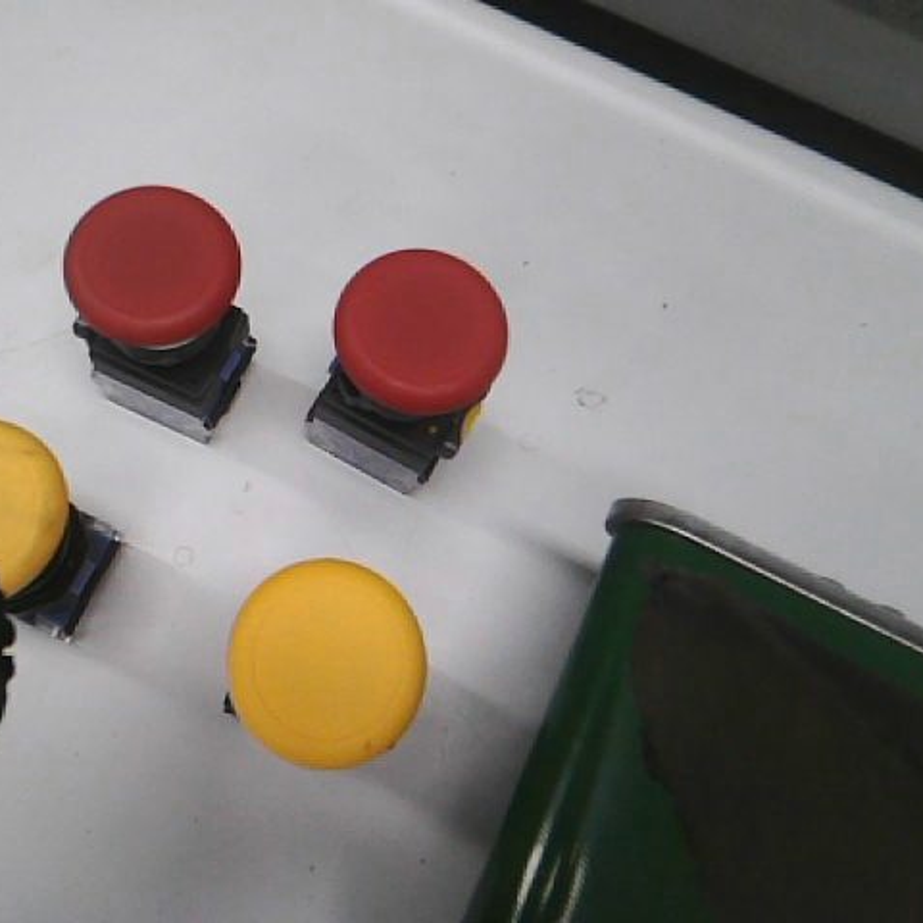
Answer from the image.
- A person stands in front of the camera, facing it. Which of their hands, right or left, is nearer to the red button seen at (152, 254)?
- right
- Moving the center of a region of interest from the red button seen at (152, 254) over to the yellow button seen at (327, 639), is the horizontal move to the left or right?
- right
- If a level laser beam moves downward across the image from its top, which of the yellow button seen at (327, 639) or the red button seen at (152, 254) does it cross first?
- the red button
